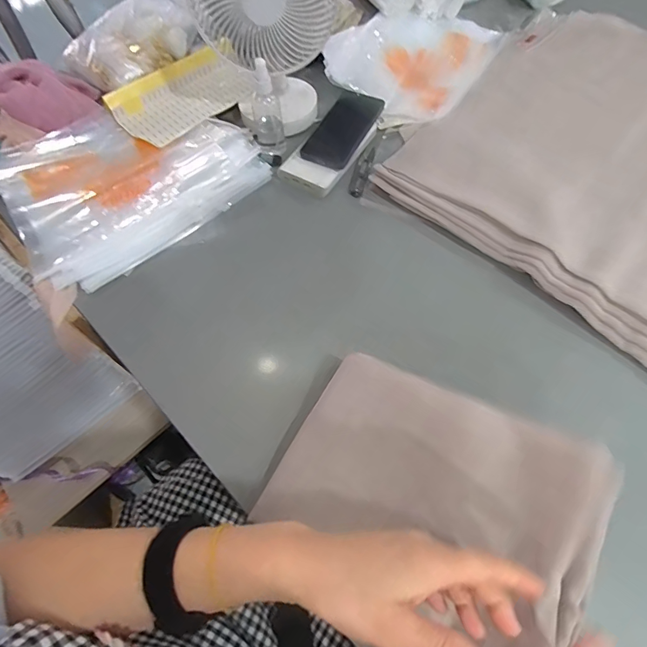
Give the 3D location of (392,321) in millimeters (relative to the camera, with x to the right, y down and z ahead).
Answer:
(96, -3, 561)

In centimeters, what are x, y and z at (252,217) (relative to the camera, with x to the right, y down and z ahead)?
(-10.2, -15.2, 58.1)

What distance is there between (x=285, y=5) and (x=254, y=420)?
543 mm

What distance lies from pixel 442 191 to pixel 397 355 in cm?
23.1

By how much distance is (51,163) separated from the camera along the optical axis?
24.22 inches

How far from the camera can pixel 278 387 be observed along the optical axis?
0.582m

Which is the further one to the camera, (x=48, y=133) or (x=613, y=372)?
(x=48, y=133)

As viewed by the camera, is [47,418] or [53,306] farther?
[47,418]

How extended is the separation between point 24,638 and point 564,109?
828mm

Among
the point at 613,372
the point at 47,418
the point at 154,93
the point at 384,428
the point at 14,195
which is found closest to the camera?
the point at 384,428

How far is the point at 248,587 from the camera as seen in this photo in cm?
25.3

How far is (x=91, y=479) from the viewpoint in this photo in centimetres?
81.9

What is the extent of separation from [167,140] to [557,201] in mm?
570

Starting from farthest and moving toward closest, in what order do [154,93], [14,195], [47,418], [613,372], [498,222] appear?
[47,418], [154,93], [14,195], [498,222], [613,372]

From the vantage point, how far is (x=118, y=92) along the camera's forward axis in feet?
2.118

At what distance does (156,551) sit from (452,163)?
560 millimetres

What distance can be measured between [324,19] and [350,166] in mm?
181

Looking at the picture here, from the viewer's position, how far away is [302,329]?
1.925 feet

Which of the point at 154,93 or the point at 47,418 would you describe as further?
the point at 47,418

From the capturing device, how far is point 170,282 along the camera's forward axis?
1.837 feet

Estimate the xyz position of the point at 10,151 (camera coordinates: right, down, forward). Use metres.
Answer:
(-0.467, -0.257, 0.607)

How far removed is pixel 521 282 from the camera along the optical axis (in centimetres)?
49.6

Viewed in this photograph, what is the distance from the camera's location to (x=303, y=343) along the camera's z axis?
0.588m
